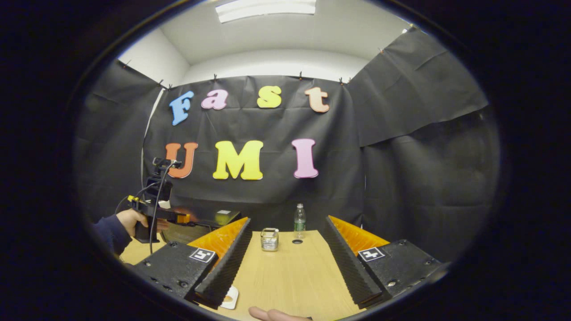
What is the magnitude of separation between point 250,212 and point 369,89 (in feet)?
4.419

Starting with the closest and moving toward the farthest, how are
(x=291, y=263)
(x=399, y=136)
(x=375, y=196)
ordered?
1. (x=291, y=263)
2. (x=399, y=136)
3. (x=375, y=196)

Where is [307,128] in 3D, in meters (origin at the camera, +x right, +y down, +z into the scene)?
(0.155, -0.293, 1.018)

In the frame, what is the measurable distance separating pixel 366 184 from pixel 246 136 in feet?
3.037

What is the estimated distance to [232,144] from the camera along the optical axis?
0.952m

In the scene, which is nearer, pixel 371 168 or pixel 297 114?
pixel 371 168

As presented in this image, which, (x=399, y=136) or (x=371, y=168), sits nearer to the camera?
(x=399, y=136)

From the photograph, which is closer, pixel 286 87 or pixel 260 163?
pixel 260 163

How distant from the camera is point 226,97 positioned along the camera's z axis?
3.296 ft

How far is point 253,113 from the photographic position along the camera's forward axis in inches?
39.50

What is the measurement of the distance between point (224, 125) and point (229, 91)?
15.51 inches

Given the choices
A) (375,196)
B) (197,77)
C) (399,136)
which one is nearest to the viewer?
(399,136)

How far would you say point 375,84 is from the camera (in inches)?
29.33

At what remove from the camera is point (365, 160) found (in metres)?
0.910

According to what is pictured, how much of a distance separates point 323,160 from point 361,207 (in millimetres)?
475

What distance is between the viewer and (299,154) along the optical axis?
97.2 cm

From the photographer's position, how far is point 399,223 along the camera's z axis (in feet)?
1.733

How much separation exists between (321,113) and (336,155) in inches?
15.62

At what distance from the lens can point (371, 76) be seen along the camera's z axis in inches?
30.32

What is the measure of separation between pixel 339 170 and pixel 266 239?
0.700 meters

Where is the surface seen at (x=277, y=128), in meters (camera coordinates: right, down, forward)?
(-0.064, -0.293, 1.012)

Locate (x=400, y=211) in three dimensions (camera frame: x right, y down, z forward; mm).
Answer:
(613, 289, 543)

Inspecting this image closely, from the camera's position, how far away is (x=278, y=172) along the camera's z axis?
94.7 centimetres
